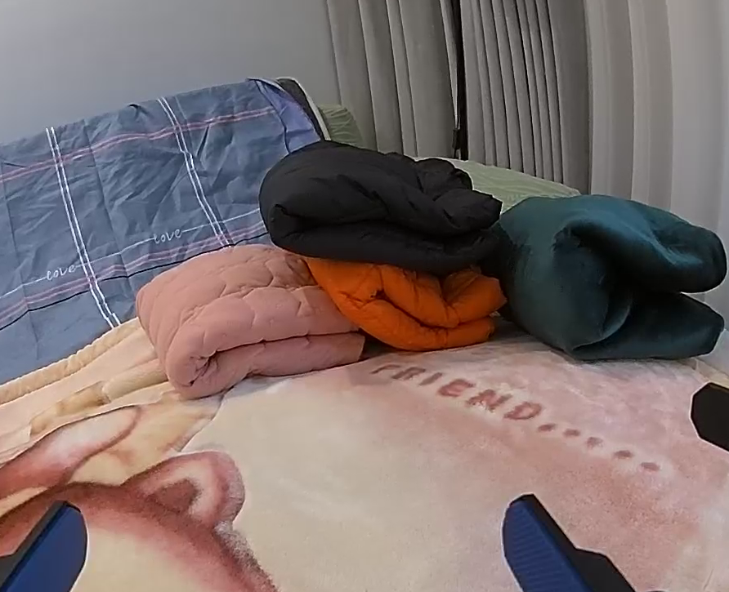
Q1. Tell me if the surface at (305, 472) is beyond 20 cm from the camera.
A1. Yep

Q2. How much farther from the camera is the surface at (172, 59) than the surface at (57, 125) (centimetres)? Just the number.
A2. 25.1

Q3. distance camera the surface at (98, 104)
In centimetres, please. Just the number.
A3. 112.4

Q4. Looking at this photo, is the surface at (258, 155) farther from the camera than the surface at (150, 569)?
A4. Yep

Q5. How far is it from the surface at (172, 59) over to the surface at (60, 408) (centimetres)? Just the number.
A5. 107.0

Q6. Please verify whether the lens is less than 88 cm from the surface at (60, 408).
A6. Yep

